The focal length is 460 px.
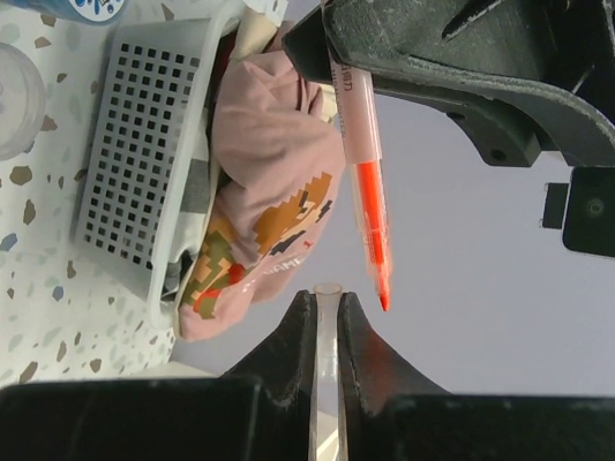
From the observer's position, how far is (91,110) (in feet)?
1.236

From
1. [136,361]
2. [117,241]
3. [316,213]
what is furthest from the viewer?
[136,361]

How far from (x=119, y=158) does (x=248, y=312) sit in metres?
0.397

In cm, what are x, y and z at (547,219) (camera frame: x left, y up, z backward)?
(-11.6, 0.5, -21.4)

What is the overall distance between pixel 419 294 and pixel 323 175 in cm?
35.5

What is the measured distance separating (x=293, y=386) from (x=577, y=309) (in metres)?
0.684

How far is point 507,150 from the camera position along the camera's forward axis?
182 mm

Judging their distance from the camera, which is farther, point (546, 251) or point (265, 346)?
point (546, 251)

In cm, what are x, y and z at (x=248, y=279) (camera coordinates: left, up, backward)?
(5.9, -5.0, -46.0)

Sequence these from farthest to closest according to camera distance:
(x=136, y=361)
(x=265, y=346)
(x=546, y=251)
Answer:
(x=546, y=251) → (x=136, y=361) → (x=265, y=346)

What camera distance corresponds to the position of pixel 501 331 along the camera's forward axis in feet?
2.117

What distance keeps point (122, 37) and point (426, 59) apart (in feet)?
1.046

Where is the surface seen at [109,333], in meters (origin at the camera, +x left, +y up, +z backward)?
(0.216, -0.113, -0.500)

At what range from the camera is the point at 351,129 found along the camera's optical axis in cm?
11.8

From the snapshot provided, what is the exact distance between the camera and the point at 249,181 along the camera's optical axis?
0.338 m

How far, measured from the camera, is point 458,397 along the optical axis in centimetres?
3.2

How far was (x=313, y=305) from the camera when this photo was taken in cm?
12.6

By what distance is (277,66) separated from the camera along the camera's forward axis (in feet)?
1.138

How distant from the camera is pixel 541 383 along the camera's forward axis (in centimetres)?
3.2

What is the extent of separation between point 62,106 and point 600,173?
13.90 inches

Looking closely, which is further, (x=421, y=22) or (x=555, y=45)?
(x=555, y=45)

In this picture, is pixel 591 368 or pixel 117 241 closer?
pixel 117 241

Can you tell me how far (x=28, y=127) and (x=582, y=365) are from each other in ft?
2.289
